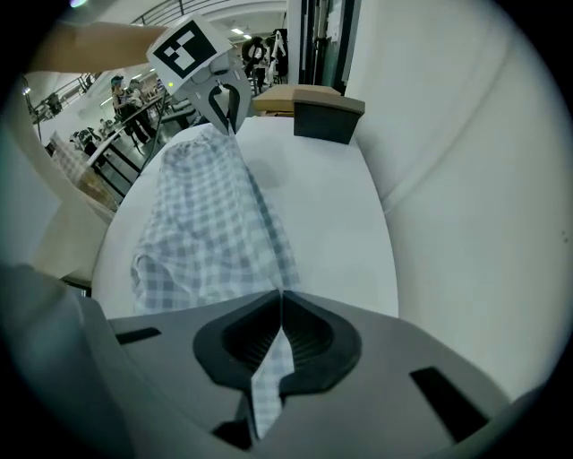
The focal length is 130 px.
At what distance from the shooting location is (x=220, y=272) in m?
0.147

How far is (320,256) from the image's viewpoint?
17.0 centimetres

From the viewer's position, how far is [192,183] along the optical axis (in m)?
0.216

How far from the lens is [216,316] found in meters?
0.063

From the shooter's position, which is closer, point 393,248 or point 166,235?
point 166,235

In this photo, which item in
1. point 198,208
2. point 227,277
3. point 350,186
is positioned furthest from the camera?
point 350,186

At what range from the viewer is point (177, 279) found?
5.35 inches

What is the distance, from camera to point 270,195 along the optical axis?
0.214m

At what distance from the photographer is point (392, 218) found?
0.239m

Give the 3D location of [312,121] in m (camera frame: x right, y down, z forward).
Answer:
(0.066, -0.237, 0.260)

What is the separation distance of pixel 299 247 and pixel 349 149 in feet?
0.910

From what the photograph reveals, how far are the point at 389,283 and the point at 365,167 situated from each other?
0.235m

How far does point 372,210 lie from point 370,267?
0.326 feet

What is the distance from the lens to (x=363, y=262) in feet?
0.547

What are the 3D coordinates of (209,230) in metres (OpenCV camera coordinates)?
(-0.103, 0.007, 0.175)

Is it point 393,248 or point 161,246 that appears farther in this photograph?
point 393,248

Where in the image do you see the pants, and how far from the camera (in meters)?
(206,223), 0.179 meters

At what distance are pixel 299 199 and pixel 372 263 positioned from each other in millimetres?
143
